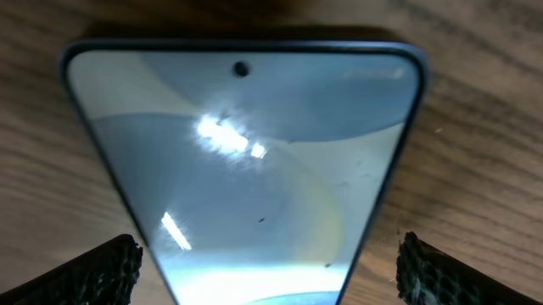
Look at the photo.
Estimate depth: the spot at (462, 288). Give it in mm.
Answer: I'd say 67 mm.
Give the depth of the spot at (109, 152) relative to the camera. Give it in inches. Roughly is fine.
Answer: Estimated at 3 in.
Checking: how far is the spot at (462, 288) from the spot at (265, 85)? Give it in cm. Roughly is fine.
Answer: Around 7 cm, point to point.
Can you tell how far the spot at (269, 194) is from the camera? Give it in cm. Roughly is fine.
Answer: The depth is 9 cm.
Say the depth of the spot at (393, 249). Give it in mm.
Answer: 116 mm.
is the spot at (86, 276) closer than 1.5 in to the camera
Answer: no
